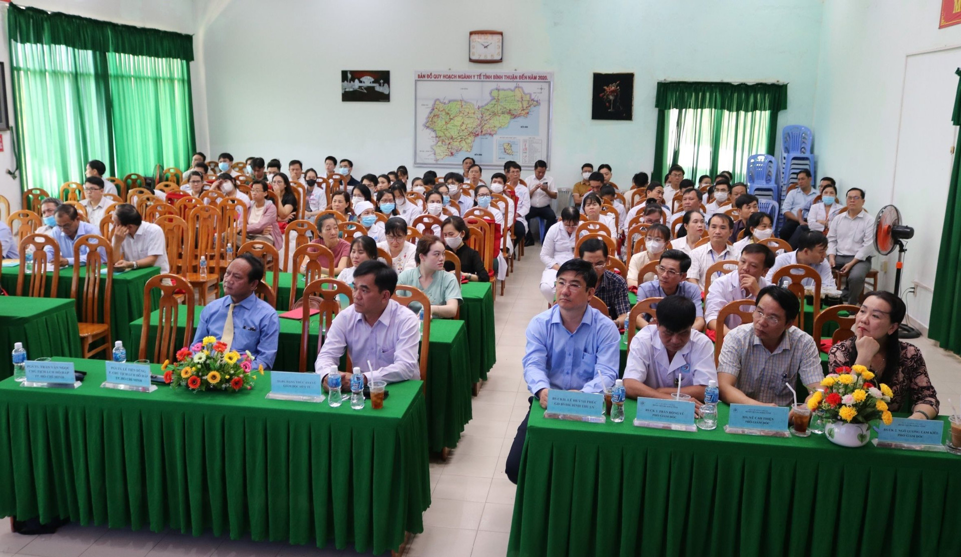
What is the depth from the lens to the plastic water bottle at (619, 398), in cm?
259.2
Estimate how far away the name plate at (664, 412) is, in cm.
254.9
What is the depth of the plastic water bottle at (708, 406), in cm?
257.2
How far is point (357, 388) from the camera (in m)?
2.670
